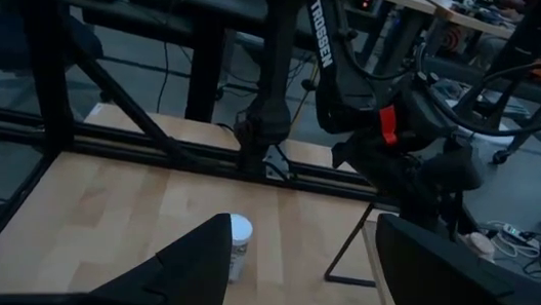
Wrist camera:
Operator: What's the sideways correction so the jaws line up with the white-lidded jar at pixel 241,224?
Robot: left by 2.1 inches
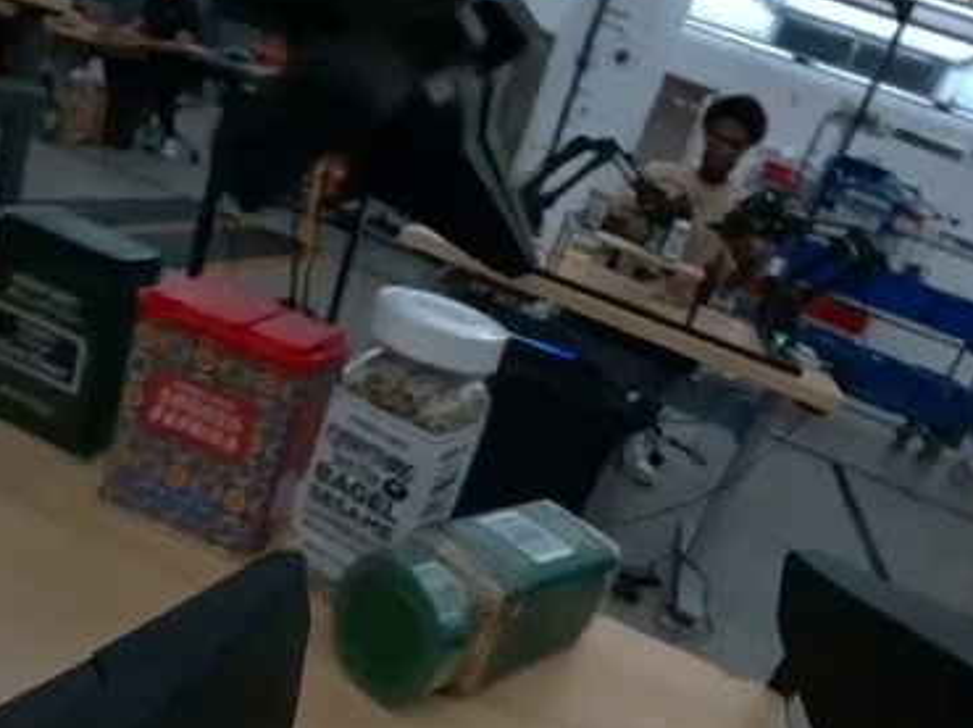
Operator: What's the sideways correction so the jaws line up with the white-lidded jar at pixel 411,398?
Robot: left by 1.0 inches
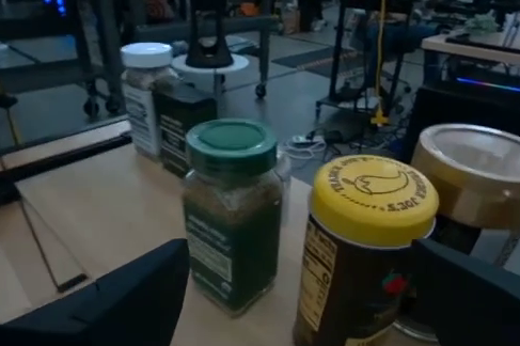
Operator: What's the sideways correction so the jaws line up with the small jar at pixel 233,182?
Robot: left by 1.0 inches
